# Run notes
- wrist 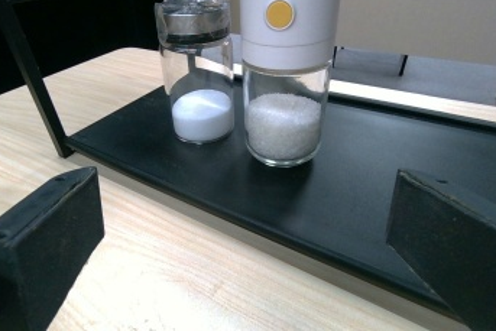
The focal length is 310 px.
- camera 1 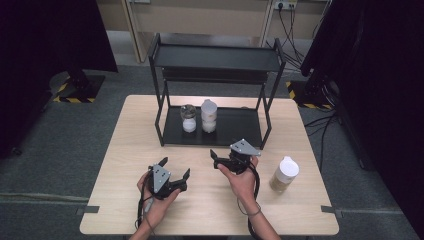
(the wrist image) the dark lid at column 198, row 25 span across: 3cm
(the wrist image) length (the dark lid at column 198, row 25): 5cm
